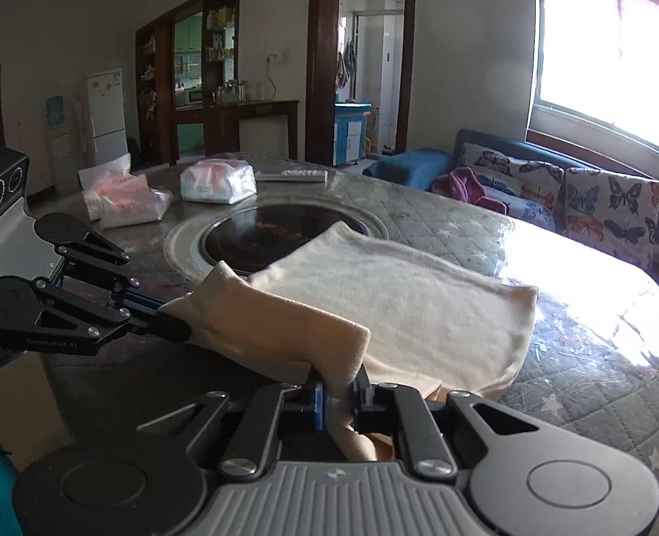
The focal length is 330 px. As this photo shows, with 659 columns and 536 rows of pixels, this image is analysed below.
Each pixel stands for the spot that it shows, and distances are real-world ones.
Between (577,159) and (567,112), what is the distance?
30.14 inches

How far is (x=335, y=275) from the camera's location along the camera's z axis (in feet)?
1.192

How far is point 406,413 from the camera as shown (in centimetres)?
8.0

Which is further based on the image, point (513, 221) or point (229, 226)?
point (513, 221)

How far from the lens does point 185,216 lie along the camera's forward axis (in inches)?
20.98

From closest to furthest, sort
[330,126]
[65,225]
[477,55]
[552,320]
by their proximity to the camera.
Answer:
[65,225] → [552,320] → [477,55] → [330,126]

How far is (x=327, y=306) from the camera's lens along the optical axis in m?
0.312

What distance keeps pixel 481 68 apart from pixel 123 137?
4211mm

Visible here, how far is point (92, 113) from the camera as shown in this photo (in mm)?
3031

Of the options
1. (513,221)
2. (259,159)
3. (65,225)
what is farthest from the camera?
(259,159)

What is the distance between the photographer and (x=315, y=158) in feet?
8.960

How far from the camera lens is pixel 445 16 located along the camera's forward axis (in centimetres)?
156.9

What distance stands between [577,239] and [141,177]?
1.795m

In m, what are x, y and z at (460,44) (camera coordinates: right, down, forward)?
(0.800, -1.421, 1.620)

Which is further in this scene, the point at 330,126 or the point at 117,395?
the point at 330,126

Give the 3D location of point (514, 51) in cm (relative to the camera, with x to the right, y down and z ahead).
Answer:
(109.1, -132.9, 145.1)

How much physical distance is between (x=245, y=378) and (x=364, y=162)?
3853mm

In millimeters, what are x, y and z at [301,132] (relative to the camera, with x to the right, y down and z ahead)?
(-235, -1134, 2621)

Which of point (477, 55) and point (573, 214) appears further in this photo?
point (477, 55)

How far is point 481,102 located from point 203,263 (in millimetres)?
2000

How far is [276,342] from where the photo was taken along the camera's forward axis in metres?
0.151

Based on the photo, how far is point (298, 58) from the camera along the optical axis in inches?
91.35

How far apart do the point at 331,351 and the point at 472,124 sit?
2.119 m
